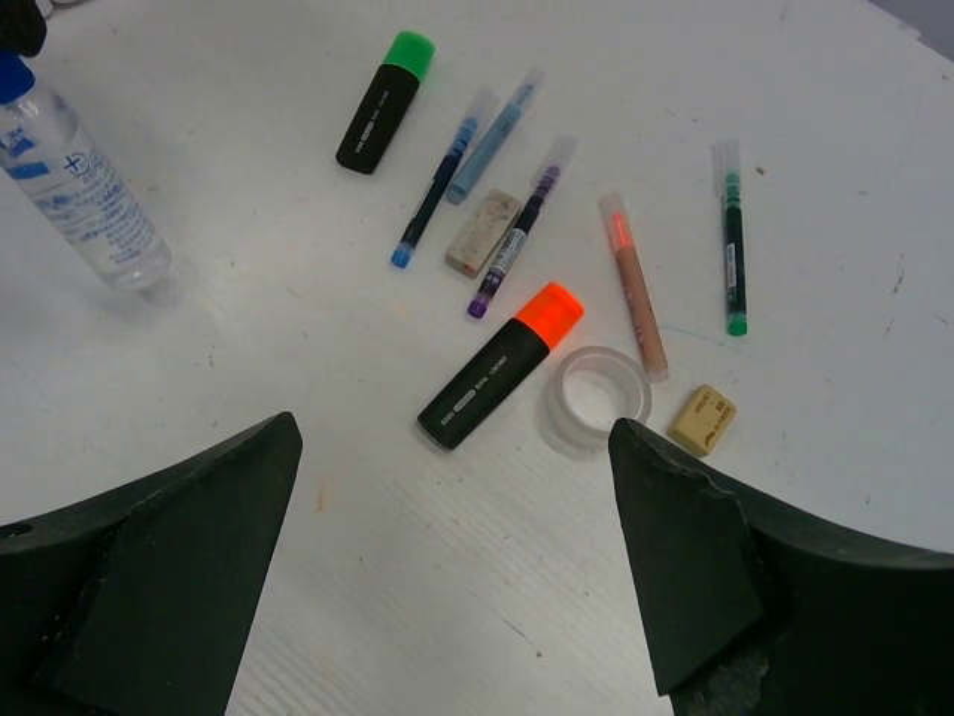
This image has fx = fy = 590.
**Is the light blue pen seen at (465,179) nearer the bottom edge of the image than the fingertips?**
No.

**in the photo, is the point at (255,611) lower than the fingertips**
Yes.

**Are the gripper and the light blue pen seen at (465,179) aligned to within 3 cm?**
No.

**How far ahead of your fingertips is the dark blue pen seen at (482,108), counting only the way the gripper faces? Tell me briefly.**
About 28.4 cm, forward only.

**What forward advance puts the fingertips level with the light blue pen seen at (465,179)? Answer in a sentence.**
I'd say 21.8 cm.

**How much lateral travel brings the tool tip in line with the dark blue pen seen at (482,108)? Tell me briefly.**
About 0.7 cm right.

